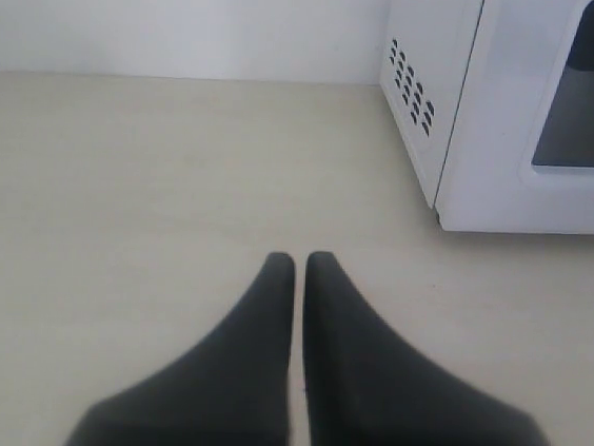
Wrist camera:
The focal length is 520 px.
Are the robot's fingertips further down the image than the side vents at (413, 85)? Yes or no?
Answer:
Yes.
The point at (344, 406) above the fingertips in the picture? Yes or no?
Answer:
No.
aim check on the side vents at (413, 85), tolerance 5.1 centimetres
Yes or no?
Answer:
No.
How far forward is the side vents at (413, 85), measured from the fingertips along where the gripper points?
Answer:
389 millimetres more.
